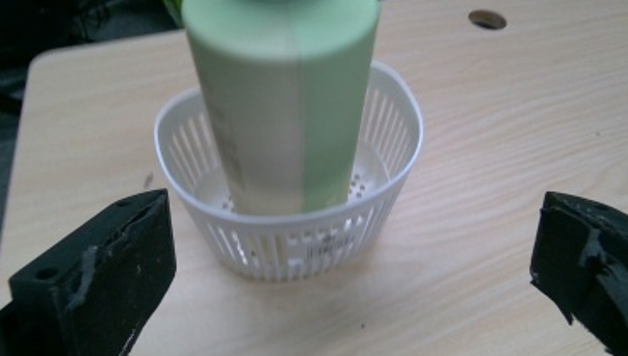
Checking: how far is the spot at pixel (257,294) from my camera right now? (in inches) ~10.3 inches.
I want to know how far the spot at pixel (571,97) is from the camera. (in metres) ~0.397 metres.
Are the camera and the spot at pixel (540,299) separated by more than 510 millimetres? No.
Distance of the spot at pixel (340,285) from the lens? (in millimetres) ~266 millimetres.
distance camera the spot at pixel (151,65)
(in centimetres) ~41.1 centimetres.
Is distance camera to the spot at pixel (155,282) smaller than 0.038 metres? No.
